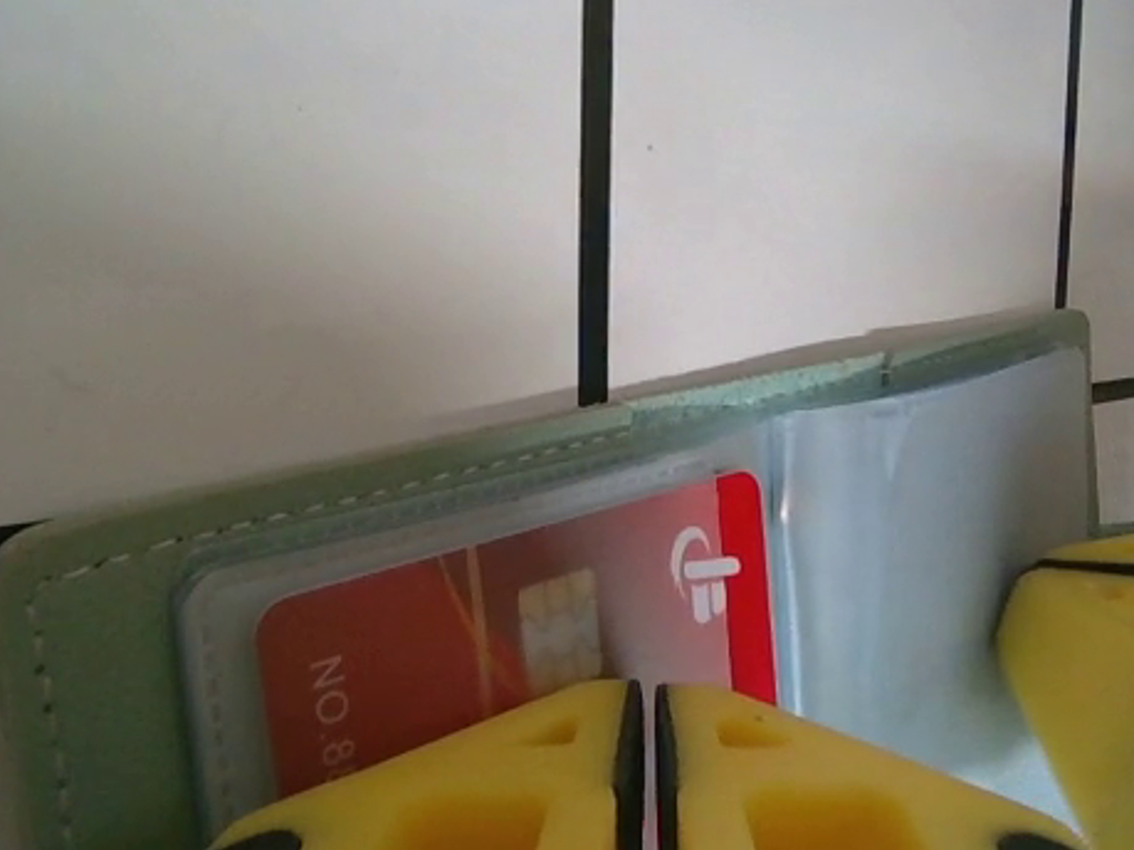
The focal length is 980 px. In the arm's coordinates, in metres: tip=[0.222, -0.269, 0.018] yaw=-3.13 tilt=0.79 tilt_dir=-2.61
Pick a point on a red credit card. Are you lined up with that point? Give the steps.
Red credit card: at (646, 589)
Where the gripper would land if it went straight down: (564, 683)
Gap right in the picture: about 0.003 m
Gap up in the picture: about 0.012 m
Picture right, in the arm's axes = (cos(yaw), sin(yaw)) = (cos(-3.13), sin(-3.13)) = (-1.000, -0.012)
Picture up, in the arm's axes = (-sin(yaw), cos(yaw)) = (0.012, -1.000)
Move = gap right * picture right + gap up * picture up = 0.003 * (-1.000, -0.012) + 0.012 * (0.012, -1.000) = (-0.003, -0.012) m
New position = tip + move = (0.222, -0.269) + (-0.003, -0.012) = (0.219, -0.281) m
Distance to move = sqrt((-0.003)^2 + (-0.012)^2) = 0.012 m
Lined up (within 0.02 m)? 0.012 < 0.02, so yes
